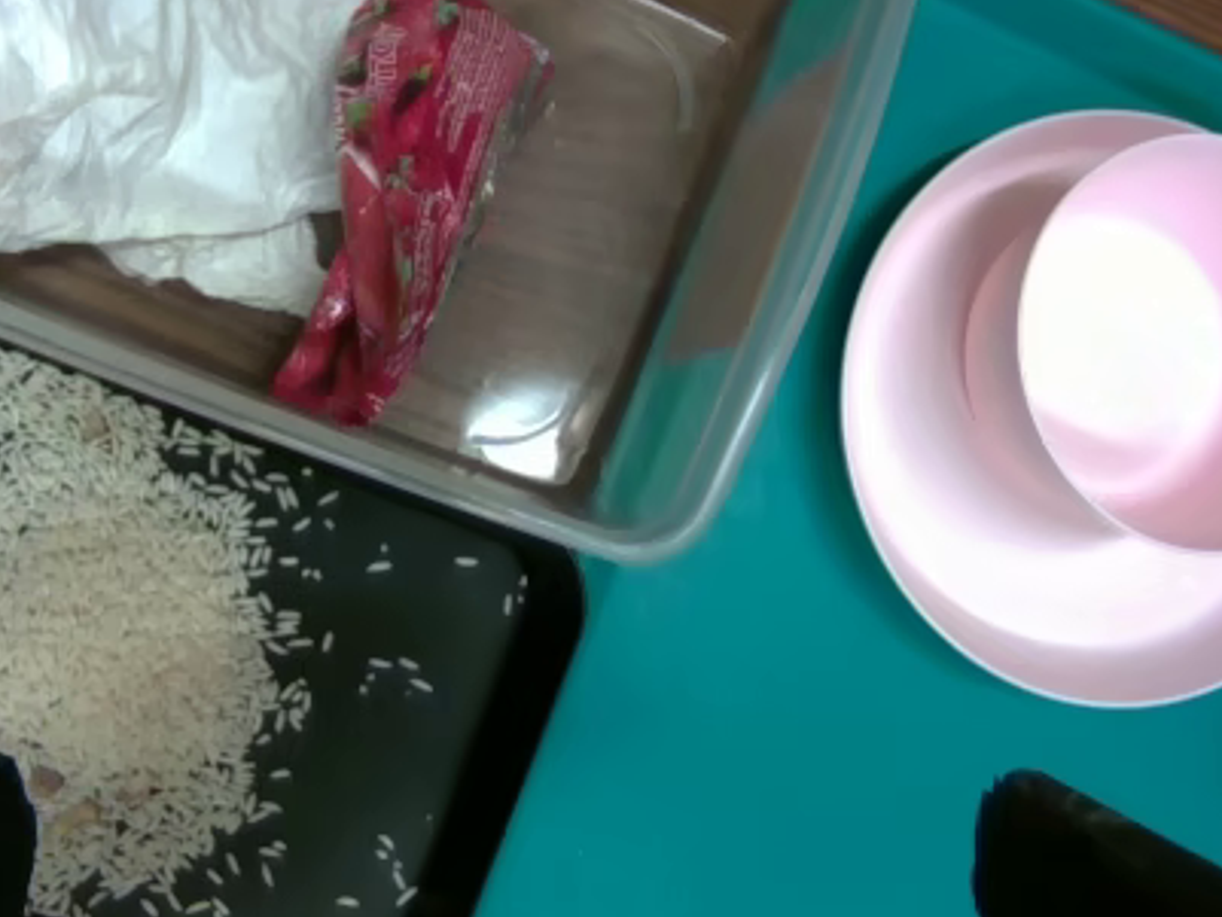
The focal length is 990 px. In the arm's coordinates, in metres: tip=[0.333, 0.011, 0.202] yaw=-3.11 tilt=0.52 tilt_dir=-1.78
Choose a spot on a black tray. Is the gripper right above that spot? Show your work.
Black tray: at (406, 760)
Where the gripper would land: (412, 600)
Error right in the picture ≈ -0.002 m
Error up in the picture ≈ -0.048 m
Picture right, in the arm's axes = (cos(yaw), sin(yaw)) = (cos(-3.11), sin(-3.11)) = (-1.000, -0.032)
Picture up, in the arm's axes = (-sin(yaw), cos(yaw)) = (0.032, -1.000)
Move = error right · picture right + error up · picture up = -0.002 · (-1.000, -0.032) + (-0.048) · (0.032, -1.000) = (0.000, 0.048) m
Goal = tip + move = (0.333, 0.011) + (0.000, 0.048) = (0.333, 0.059) m
Distance to move = √(0.000² + 0.048²) = 0.048 m
Lined up (within 0.02 m)? 0.048 ≥ 0.02, so no
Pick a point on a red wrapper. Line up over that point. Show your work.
Red wrapper: at (440, 74)
Where the gripper would land: (412, 600)
Error right in the picture ≈ 0.002 m
Error up in the picture ≈ 0.142 m
Picture right, in the arm's axes = (cos(yaw), sin(yaw)) = (cos(-3.11), sin(-3.11)) = (-1.000, -0.032)
Picture up, in the arm's axes = (-sin(yaw), cos(yaw)) = (0.032, -1.000)
Move = error right · picture right + error up · picture up = 0.002 · (-1.000, -0.032) + 0.142 · (0.032, -1.000) = (0.003, -0.142) m
Goal = tip + move = (0.333, 0.011) + (0.003, -0.142) = (0.336, -0.131) m
Distance to move = √(0.003² + (-0.142)²) = 0.142 m
Already lined up (within 0.02 m)? 0.142 ≥ 0.02, so no
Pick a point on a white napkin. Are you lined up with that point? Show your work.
White napkin: at (129, 28)
Where the gripper would land: (412, 600)
Error right in the picture ≈ -0.079 m
Error up in the picture ≈ 0.153 m
Picture right, in the arm's axes = (cos(yaw), sin(yaw)) = (cos(-3.11), sin(-3.11)) = (-1.000, -0.032)
Picture up, in the arm's axes = (-sin(yaw), cos(yaw)) = (0.032, -1.000)
Move = error right · picture right + error up · picture up = -0.079 · (-1.000, -0.032) + 0.153 · (0.032, -1.000) = (0.084, -0.150) m
Goal = tip + move = (0.333, 0.011) + (0.084, -0.150) = (0.417, -0.139) m
Distance to move = √(0.084² + (-0.150)²) = 0.172 m
Lined up (within 0.02 m)? 0.172 ≥ 0.02, so no
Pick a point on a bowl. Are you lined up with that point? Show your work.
Bowl: at (1208, 336)
Where the gripper would land: (412, 600)
Error right in the picture ≈ 0.264 m
Error up in the picture ≈ 0.089 m
Picture right, in the arm's axes = (cos(yaw), sin(yaw)) = (cos(-3.11), sin(-3.11)) = (-1.000, -0.032)
Picture up, in the arm's axes = (-sin(yaw), cos(yaw)) = (0.032, -1.000)
Move = error right · picture right + error up · picture up = 0.264 · (-1.000, -0.032) + 0.089 · (0.032, -1.000) = (-0.261, -0.097) m
Goal = tip + move = (0.333, 0.011) + (-0.261, -0.097) = (0.072, -0.086) m
Distance to move = √((-0.261)² + (-0.097)²) = 0.278 m
Lined up (within 0.02 m)? 0.278 ≥ 0.02, so no
